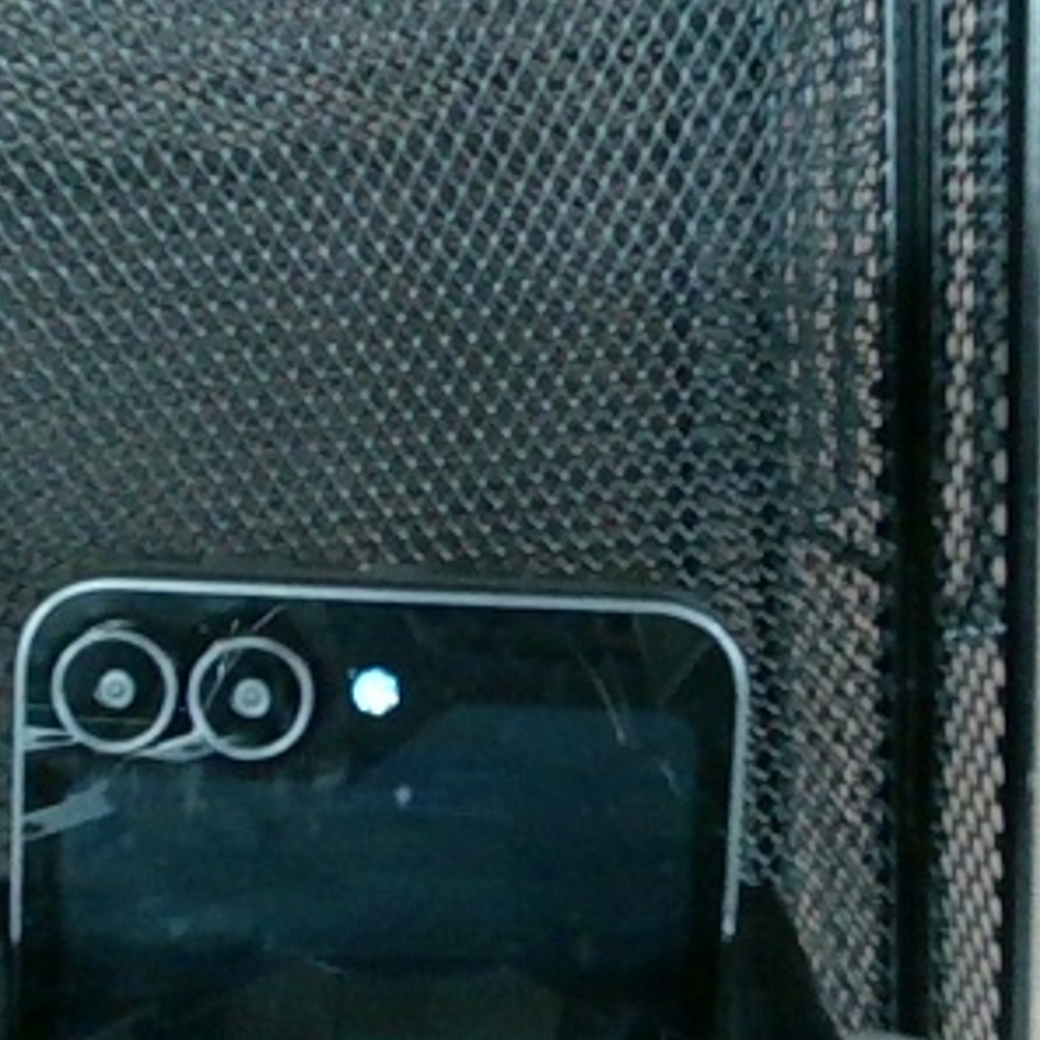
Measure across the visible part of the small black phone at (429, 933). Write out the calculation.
Actual size ≈ 7.1 cm
Edge pixels: (15, 926), (726, 938)
Size in pixels = √((726 - 15)² + (938 - 926)²) = 711 px
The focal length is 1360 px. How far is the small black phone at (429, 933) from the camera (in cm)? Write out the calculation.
Depth = focal length · actual size / size in pixels = 1360 · 7.1 / 711 = 13.6 cm
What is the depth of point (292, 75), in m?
0.272
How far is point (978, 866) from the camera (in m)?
0.162
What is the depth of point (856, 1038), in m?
0.125
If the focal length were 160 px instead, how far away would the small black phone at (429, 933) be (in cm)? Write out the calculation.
Depth = focal length · actual size / size in pixels = 160 · 7.1 / 711 = 1.6 cm
